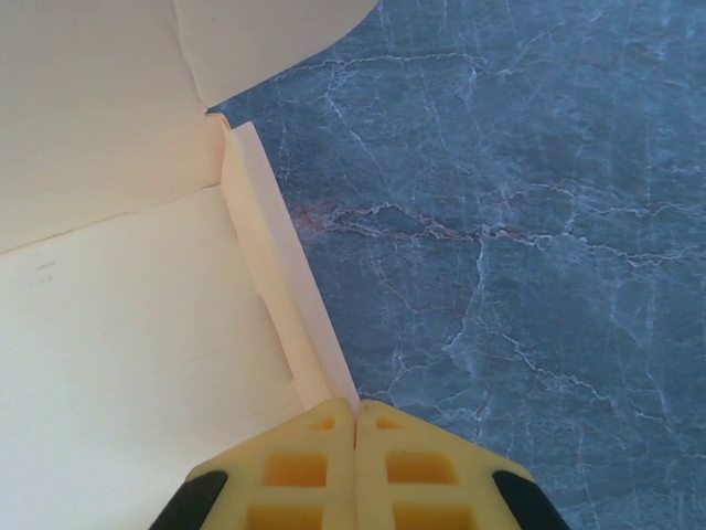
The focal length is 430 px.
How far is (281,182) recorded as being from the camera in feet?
0.449

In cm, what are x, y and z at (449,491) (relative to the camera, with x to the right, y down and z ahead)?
(1.3, 3.2, 5.9)

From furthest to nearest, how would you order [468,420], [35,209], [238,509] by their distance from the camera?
[468,420] > [35,209] > [238,509]

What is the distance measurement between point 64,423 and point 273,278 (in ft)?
0.231

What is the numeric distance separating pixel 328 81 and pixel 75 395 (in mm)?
121

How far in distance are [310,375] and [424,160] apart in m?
0.083

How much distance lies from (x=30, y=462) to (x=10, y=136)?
85 mm

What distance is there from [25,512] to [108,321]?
0.053m

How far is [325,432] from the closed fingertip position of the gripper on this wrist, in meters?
0.018

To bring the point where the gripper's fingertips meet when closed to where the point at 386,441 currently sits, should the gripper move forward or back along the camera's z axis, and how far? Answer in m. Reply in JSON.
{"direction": "back", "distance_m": 0.020}

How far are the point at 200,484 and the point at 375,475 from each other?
25 millimetres

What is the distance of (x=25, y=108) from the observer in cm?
7.9

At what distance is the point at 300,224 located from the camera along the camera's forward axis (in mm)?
137

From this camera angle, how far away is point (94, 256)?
11.9cm

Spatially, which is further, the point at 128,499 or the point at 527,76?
the point at 527,76

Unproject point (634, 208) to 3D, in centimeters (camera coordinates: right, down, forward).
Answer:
(10.5, -2.0, 16.2)

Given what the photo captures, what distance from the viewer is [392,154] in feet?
0.477

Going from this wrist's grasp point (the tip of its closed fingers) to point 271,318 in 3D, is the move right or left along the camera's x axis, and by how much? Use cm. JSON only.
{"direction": "left", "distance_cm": 2.5}

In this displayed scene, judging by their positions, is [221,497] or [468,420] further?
[468,420]

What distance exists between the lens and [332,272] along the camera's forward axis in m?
0.137

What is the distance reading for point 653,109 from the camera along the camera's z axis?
6.64 inches

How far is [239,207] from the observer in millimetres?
114

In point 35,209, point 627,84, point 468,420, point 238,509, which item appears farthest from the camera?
point 627,84

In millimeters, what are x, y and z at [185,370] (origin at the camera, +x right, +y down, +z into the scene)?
(-48, 31, 120)

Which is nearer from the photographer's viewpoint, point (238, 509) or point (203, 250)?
point (238, 509)

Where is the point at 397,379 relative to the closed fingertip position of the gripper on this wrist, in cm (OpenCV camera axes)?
(1.2, 0.2, 4.4)

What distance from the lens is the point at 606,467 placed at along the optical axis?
14.9 centimetres
